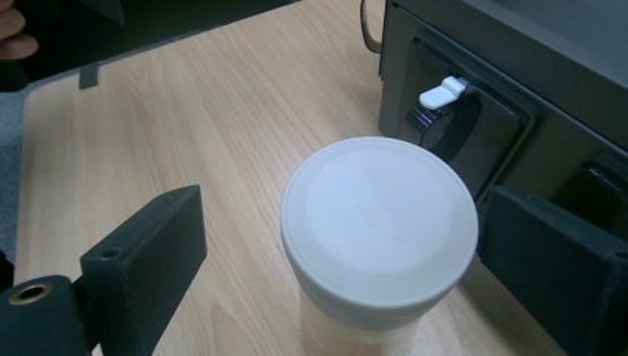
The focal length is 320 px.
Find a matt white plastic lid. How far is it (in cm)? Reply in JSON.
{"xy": [379, 217], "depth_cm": 10.7}
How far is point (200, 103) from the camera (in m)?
0.382
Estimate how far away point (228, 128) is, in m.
0.352
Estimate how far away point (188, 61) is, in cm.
44.0
